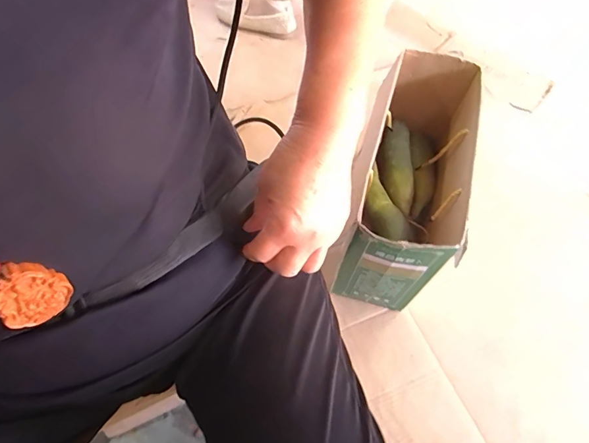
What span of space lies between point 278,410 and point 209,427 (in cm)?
10.3

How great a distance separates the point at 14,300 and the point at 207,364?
0.612 feet

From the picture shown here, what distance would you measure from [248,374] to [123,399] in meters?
0.132

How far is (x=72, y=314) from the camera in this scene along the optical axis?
0.901ft

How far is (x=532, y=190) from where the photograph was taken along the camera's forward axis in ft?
3.303

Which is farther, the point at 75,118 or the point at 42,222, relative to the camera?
the point at 42,222

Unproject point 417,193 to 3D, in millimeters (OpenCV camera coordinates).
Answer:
(231, -52, 749)

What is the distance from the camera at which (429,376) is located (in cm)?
66.9

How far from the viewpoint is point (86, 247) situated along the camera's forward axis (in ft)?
0.766

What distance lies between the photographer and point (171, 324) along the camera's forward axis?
30.4 centimetres

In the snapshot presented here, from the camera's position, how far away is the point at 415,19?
123.5cm

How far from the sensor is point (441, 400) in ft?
2.125

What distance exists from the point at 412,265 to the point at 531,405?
0.358 meters

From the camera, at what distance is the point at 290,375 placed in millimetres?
298

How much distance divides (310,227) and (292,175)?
0.133 feet

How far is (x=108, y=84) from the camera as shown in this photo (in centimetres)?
17.4

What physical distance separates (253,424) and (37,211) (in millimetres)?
233

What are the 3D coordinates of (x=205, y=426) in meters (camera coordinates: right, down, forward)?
(-0.083, 0.189, 0.364)

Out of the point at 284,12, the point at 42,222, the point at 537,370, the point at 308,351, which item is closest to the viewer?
the point at 42,222

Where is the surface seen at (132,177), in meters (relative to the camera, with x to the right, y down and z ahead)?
(-0.086, -0.024, 0.213)

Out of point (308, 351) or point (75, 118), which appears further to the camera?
point (308, 351)

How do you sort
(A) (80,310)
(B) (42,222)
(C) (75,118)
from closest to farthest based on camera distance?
(C) (75,118)
(B) (42,222)
(A) (80,310)
